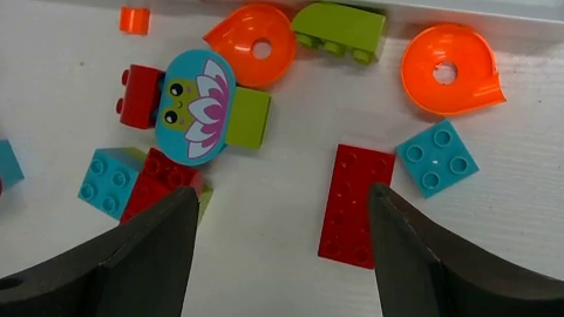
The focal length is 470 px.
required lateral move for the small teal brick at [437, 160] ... right
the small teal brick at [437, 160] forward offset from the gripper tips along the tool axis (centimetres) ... 6.2
